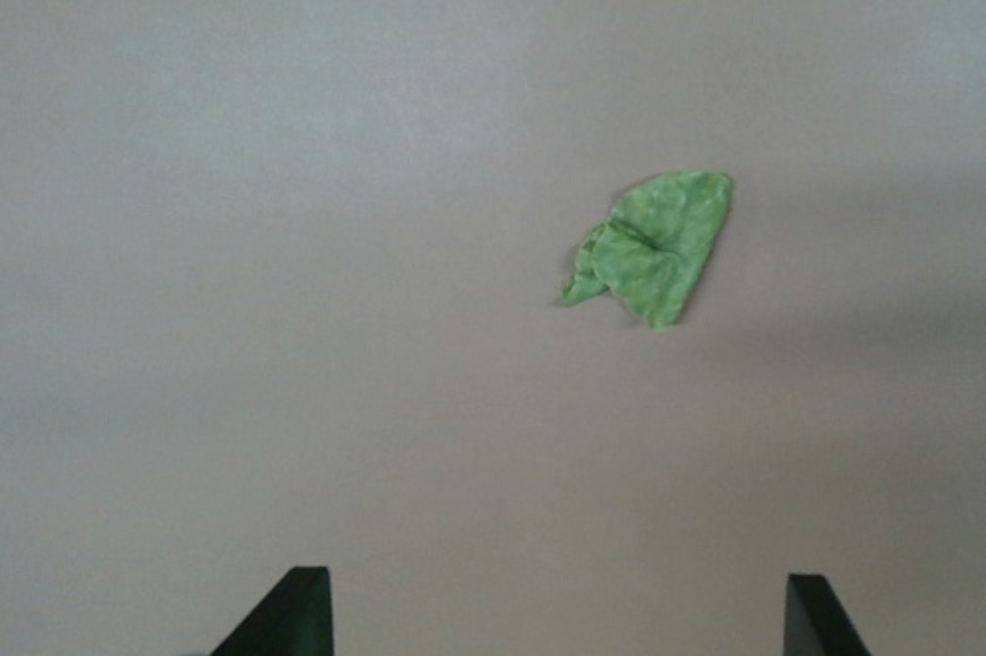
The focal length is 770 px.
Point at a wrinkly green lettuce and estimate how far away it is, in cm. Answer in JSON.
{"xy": [649, 251], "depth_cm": 54.4}
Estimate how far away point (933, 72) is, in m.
0.53
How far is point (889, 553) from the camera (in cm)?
60.9
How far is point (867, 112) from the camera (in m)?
0.53
